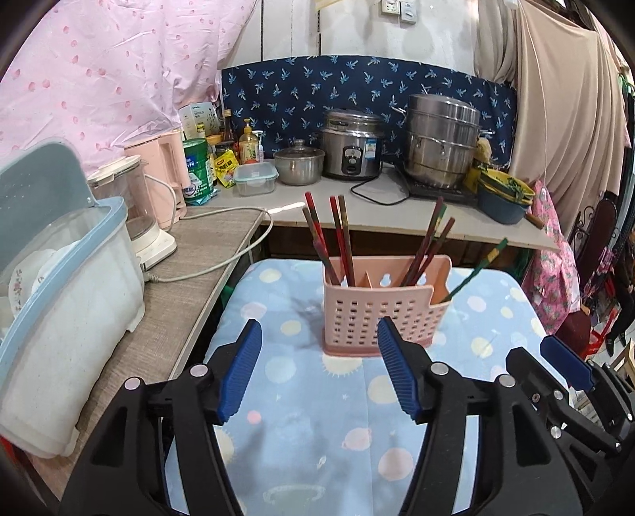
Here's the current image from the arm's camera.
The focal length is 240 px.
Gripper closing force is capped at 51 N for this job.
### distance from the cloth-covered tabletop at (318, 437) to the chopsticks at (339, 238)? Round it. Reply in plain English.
The distance from the cloth-covered tabletop at (318, 437) to the chopsticks at (339, 238) is 26 cm.

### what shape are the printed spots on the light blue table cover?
They're mostly round dots.

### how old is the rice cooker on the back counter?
Can't tell its age from a photo.

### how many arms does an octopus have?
An octopus has eight arms.

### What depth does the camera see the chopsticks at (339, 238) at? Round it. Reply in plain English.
From the viewpoint of this photo, the chopsticks at (339, 238) is 31 cm away.

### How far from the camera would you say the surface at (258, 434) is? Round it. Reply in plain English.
From the lens, the surface at (258, 434) is about 25 cm away.

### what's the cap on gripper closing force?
It's capped at 51 N.

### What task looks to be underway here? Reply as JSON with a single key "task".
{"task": "handling chopsticks at a holder on the table"}

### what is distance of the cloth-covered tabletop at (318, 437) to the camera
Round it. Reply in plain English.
The camera sees the cloth-covered tabletop at (318, 437) at a depth of 25 cm.

